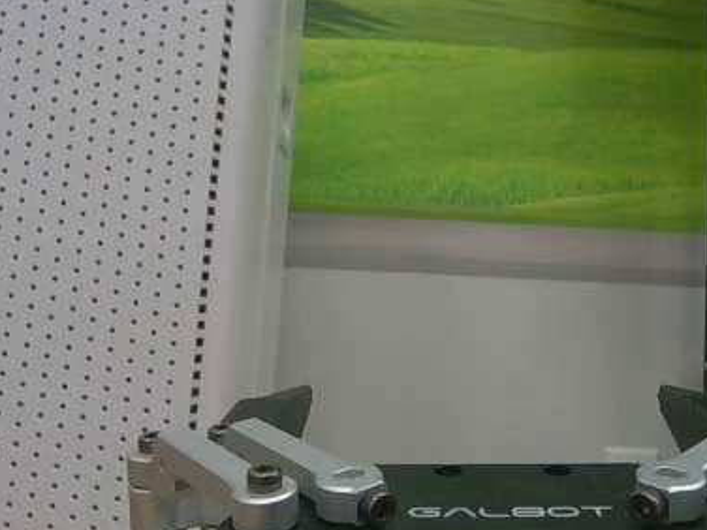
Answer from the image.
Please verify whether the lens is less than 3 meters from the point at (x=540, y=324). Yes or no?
yes
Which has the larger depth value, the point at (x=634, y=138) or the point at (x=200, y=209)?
Farther: the point at (x=634, y=138)
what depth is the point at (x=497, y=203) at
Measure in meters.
1.155 meters.
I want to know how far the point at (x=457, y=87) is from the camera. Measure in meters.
Estimated at 1.167 meters.
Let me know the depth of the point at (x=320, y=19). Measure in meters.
It's 1.187 meters away.
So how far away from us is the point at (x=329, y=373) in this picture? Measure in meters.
The camera is 1.162 meters from the point at (x=329, y=373).
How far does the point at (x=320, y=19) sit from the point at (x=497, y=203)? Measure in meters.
Just about 0.410 meters.
